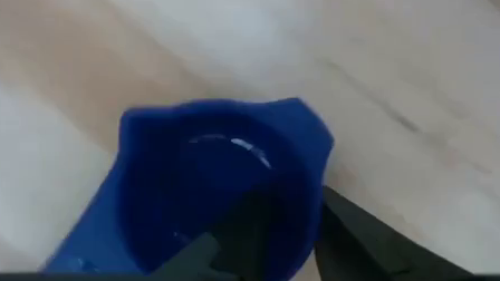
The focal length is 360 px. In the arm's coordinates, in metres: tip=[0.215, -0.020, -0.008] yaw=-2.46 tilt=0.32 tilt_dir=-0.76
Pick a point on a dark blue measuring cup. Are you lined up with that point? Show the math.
Dark blue measuring cup: at (195, 178)
Where the gripper would land: (292, 203)
Offset right in the image ~ -0.026 m
Offset up in the image ~ 0.009 m
Image right, in the arm's axes = (cos(yaw), sin(yaw)) = (cos(-2.46), sin(-2.46)) = (-0.777, -0.630)
Image up, in the arm's axes = (-sin(yaw), cos(yaw)) = (0.630, -0.777)
Move = offset right * image right + offset up * image up = -0.026 * (-0.777, -0.630) + 0.009 * (0.630, -0.777) = (0.026, 0.009) m
Goal = tip + move = (0.215, -0.020) + (0.026, 0.009) = (0.241, -0.011) m
Distance to move = sqrt(0.026**2 + 0.009**2) = 0.028 m
Lined up (within 0.02 m)? 0.028 >= 0.02, so no
